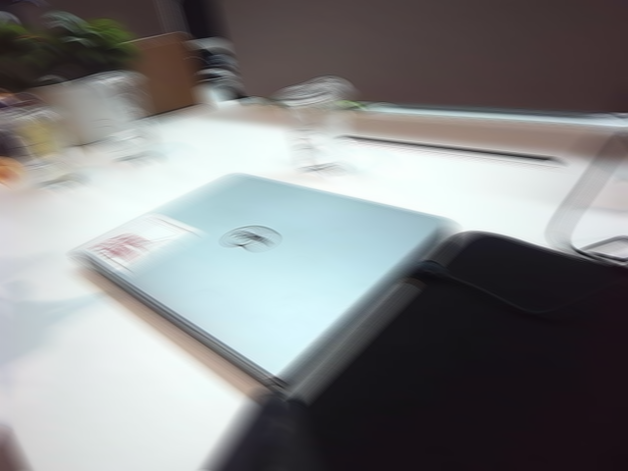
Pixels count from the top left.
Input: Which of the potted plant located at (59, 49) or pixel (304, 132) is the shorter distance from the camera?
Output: pixel (304, 132)
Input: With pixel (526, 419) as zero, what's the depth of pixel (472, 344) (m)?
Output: 0.051
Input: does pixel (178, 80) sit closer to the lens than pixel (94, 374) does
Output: no
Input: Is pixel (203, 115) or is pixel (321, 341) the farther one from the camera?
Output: pixel (203, 115)
